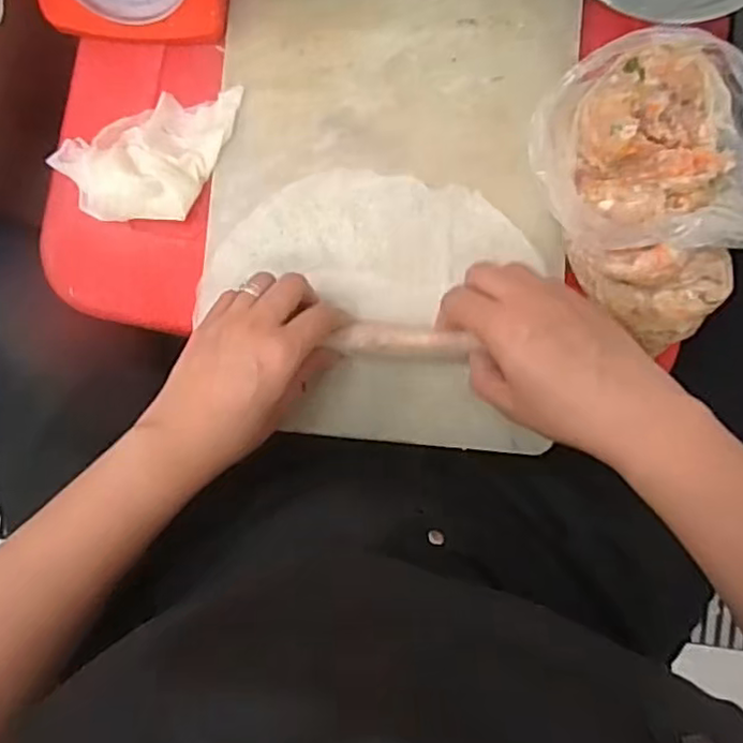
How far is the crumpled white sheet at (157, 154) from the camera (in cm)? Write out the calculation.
Edges: (60, 174), (241, 88)
True size ≈ 15.1 cm
Apparent size = sqrt((241 - 60)^2 + (174 - 88)^2) = 200 px
Focal length ≈ 680 px
Distance from the camera = focal length * true size / apparent size = 680 * 15.1 / 200 = 51.3 cm
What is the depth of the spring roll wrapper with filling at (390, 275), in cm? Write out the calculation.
Edges: (250, 211), (541, 269)
True size ≈ 21.0 cm
Apparent size = sqrt((541 - 250)^2 + (269 - 211)^2) = 297 px
Distance from the camera = focal length * true size / apparent size = 680 * 21.0 / 297 = 48.1 cm
